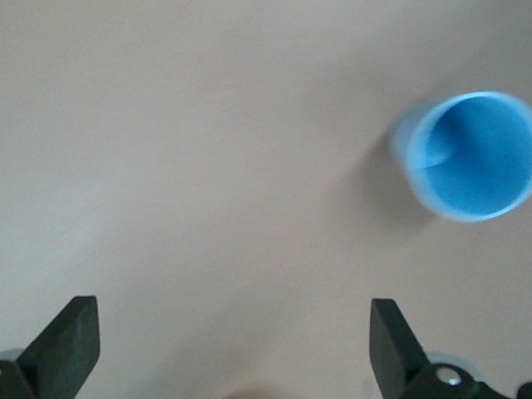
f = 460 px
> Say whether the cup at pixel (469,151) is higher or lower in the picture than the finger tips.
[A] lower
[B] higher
B
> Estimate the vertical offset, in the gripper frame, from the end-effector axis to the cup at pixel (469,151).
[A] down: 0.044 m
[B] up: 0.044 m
B
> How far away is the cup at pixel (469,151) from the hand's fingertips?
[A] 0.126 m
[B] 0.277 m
B
